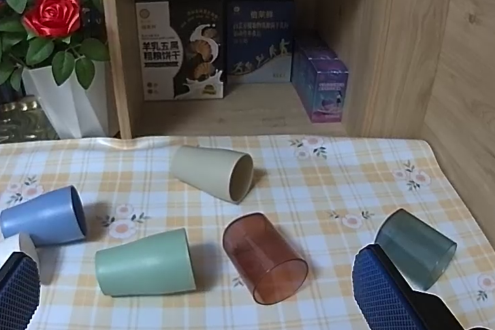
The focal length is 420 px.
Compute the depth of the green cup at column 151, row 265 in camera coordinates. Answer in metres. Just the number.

0.43

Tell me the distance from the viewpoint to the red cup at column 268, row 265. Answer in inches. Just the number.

16

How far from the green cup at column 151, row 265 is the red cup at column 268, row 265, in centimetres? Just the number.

12

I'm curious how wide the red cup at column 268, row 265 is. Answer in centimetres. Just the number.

6

